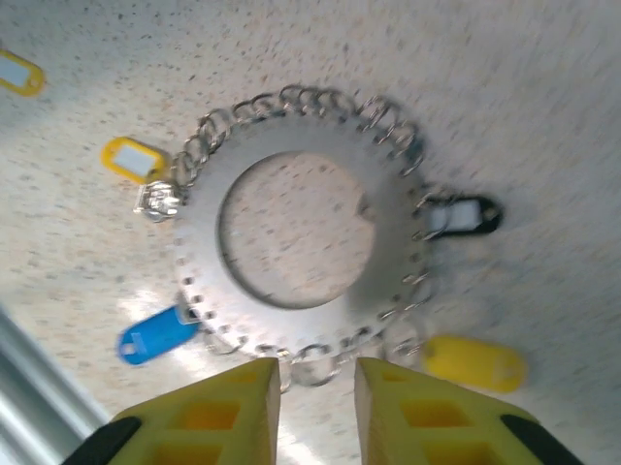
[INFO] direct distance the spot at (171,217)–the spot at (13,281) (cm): 11
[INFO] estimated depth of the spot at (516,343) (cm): 19
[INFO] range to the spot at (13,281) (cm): 24
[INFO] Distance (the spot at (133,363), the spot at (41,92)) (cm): 19
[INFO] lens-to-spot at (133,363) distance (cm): 21
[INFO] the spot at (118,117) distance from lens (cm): 24
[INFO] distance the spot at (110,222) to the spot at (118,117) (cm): 7
